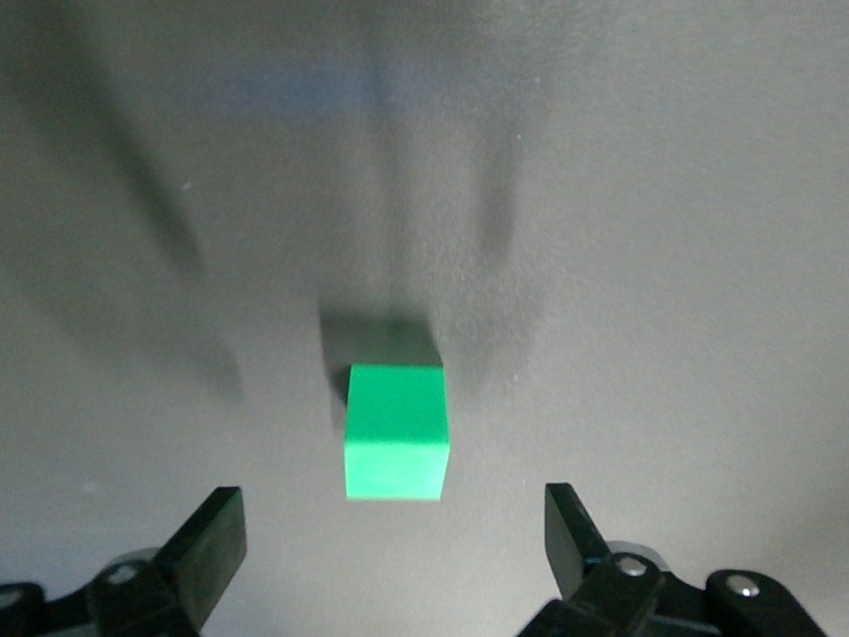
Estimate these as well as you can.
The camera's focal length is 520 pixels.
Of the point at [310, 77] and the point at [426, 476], the point at [310, 77] is lower.
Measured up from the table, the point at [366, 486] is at 0.034m.
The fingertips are 0.052m off the table.
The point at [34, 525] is 0.000m above the table.
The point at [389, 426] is 0.026m above the table.
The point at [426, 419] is 0.023m above the table.
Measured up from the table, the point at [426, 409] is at 0.019m.
